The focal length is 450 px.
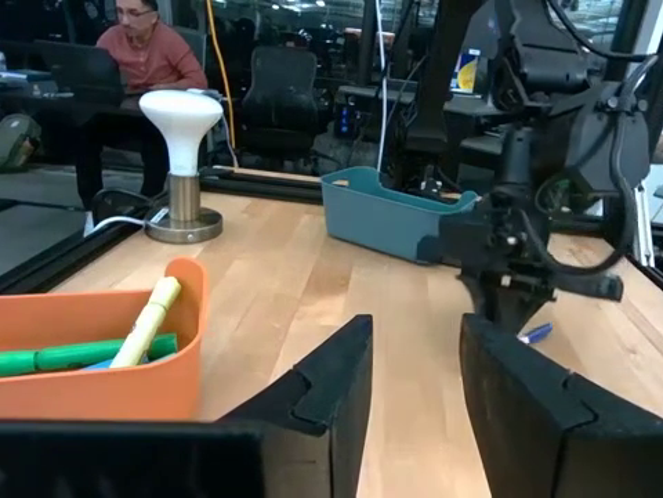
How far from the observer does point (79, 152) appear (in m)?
2.699

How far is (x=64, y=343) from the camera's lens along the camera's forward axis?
38.1 cm

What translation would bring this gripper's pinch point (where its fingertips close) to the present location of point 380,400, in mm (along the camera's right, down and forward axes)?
(18, 99, 241)

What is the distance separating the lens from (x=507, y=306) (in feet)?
1.208

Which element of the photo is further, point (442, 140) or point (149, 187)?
point (149, 187)

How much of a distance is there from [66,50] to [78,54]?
0.054 meters

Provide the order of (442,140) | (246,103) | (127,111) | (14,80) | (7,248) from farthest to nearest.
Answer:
(246,103) → (7,248) → (14,80) → (127,111) → (442,140)

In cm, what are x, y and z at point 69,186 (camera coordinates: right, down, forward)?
(-197.2, -47.6, 358.9)

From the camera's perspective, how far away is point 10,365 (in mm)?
346

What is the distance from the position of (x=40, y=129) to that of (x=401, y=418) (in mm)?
4295

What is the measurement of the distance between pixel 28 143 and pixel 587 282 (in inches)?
172.99

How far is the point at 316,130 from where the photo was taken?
328.3 centimetres

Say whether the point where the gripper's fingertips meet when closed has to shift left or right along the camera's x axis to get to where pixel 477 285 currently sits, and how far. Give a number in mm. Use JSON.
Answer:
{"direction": "right", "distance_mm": 111}

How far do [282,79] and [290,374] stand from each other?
133.69 inches

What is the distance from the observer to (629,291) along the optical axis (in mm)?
565

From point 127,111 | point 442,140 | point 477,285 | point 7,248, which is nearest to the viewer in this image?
point 477,285

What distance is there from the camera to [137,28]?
8.005 ft

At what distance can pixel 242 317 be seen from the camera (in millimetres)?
448

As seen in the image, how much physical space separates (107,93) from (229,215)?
1.859 m

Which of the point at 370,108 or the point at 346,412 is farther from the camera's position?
the point at 370,108

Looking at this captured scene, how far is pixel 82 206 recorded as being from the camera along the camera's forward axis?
127.26 inches

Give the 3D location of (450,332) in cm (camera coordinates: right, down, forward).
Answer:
(12.2, 8.5, 44.4)

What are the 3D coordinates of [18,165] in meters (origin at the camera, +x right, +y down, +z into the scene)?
(-2.457, -0.660, 3.778)

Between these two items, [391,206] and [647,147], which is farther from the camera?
[391,206]

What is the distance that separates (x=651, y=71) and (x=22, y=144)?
4.285 metres

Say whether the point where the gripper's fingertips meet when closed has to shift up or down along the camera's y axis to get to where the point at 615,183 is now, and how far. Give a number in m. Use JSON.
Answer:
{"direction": "up", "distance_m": 0.066}

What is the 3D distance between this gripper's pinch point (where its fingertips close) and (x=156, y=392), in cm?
20.8
